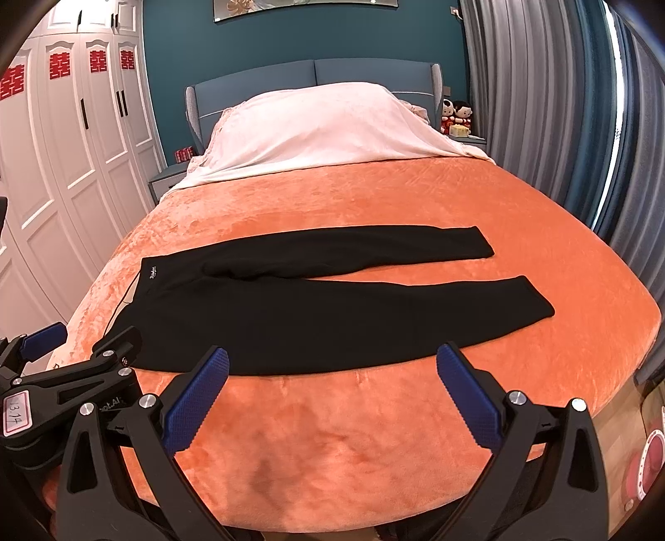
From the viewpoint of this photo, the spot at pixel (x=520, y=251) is 508 mm away.
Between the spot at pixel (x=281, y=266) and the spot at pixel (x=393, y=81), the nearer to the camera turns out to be the spot at pixel (x=281, y=266).
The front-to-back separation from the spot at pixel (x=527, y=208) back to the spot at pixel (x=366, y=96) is 351 mm.
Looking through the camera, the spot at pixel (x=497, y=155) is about 1492 mm away.
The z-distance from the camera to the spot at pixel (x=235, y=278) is 479 mm.
